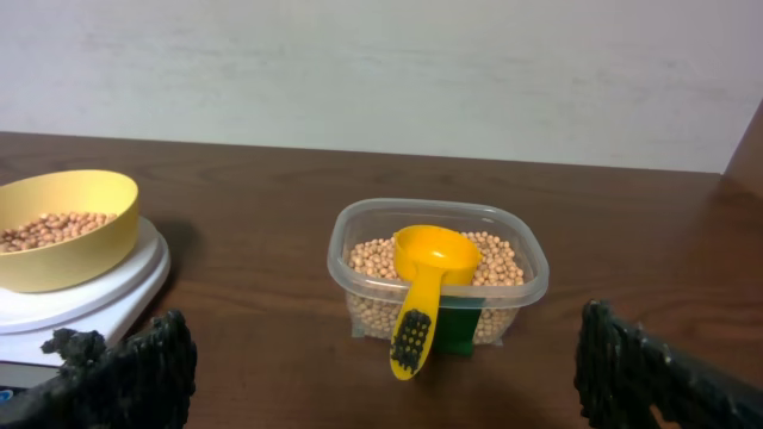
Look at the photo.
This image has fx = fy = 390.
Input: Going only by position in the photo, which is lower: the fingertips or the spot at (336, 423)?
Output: The spot at (336, 423).
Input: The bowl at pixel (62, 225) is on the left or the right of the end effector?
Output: Left.
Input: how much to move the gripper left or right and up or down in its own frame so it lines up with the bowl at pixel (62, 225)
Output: 263 mm to the left, then 71 mm down.
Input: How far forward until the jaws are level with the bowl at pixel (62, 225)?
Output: 210 mm.
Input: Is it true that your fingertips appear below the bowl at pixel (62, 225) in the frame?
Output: Yes.
